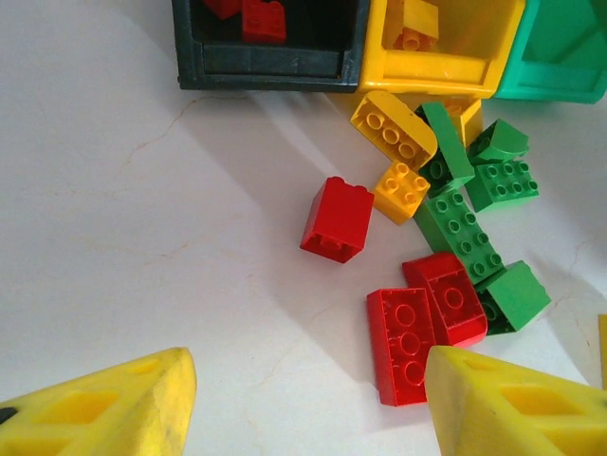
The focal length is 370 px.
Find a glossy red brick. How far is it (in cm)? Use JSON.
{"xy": [399, 313], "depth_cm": 22.1}
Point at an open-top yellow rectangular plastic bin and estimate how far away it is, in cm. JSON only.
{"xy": [465, 64], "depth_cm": 28.0}
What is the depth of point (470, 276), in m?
0.243
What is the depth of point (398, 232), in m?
0.264
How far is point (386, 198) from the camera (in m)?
0.250
